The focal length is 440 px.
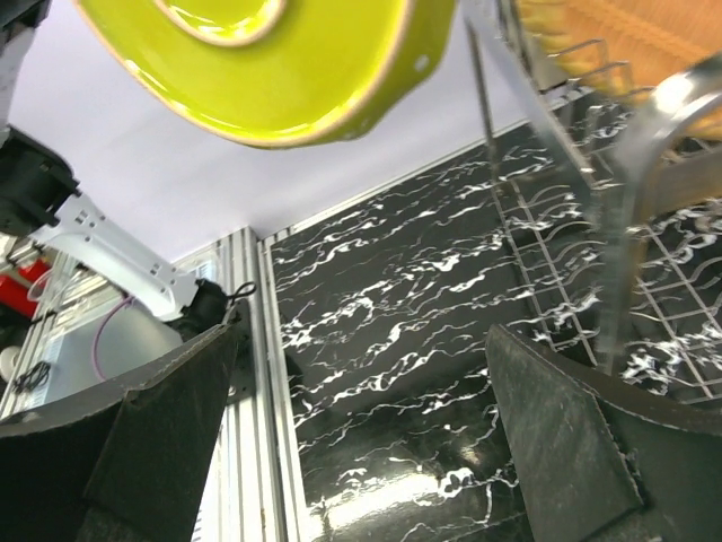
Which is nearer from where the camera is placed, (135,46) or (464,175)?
(135,46)

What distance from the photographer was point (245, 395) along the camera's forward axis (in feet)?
2.187

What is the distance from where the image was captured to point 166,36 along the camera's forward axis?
19.7 centimetres

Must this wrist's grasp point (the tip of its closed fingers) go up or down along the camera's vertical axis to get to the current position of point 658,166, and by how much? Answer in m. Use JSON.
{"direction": "up", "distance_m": 0.061}

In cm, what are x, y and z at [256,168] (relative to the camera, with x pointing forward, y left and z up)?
(86.3, 21.3, 20.9)

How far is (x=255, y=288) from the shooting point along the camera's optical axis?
2.627 ft

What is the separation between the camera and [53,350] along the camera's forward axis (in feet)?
3.068

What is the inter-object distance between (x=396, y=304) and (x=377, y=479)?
25.1 centimetres

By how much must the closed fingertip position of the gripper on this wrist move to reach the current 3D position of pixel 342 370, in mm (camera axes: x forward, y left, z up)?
(486, 31, -117)

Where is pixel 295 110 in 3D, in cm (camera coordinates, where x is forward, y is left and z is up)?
(19.8, 3.2, 7.4)

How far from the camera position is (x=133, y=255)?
0.547 metres

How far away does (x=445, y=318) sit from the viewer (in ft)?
2.049

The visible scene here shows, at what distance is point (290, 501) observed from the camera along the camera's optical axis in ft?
1.782

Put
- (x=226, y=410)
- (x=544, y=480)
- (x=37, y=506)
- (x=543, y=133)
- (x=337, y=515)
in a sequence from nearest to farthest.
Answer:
(x=37, y=506), (x=544, y=480), (x=543, y=133), (x=337, y=515), (x=226, y=410)

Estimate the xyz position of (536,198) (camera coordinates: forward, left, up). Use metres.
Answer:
(0.702, -0.272, 0.124)

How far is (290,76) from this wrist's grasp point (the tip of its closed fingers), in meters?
0.116

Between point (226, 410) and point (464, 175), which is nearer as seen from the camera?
point (226, 410)

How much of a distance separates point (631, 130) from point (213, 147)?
772mm

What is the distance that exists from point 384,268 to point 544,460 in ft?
2.058

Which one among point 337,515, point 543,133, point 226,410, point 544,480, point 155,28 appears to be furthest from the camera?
point 226,410

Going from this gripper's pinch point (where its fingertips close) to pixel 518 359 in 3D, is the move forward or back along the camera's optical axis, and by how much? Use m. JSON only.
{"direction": "back", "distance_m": 0.031}

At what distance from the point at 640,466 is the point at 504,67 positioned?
308 millimetres

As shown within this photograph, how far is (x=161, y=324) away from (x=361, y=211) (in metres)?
0.442

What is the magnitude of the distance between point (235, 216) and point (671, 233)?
767 mm

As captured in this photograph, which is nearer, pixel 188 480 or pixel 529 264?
pixel 188 480

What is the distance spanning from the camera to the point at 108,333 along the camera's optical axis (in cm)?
89.7

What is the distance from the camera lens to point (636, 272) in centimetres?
21.7
